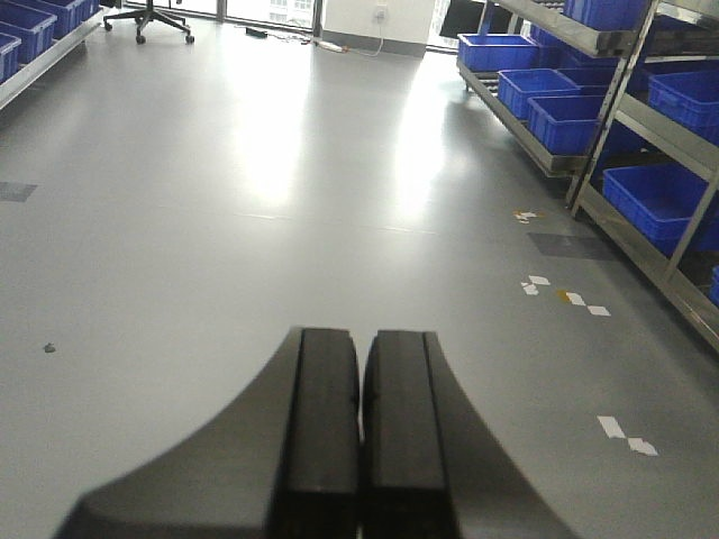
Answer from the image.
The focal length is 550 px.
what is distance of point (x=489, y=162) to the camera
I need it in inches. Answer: Maybe 111.2 in.
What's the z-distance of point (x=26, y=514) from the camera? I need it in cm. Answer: About 103.6 cm from the camera.
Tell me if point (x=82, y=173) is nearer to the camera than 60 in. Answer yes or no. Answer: no
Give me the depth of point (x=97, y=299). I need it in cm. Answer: 158.0 cm.
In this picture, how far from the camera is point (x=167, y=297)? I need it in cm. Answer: About 162.9 cm.
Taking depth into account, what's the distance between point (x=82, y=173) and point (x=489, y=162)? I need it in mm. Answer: They're about 1861 mm apart.
